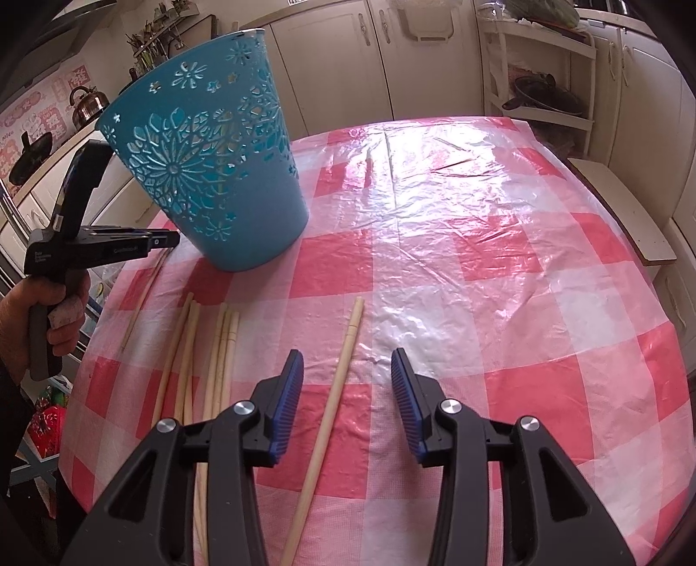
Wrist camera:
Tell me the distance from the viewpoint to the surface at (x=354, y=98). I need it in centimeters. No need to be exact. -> 85
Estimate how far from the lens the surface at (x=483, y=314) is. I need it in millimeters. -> 131
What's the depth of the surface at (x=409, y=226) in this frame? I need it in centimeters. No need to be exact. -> 18
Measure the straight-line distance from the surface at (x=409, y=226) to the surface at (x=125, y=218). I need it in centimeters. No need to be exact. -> 127
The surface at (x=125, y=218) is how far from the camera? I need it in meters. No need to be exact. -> 0.85
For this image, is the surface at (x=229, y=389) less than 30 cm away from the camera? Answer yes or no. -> Yes
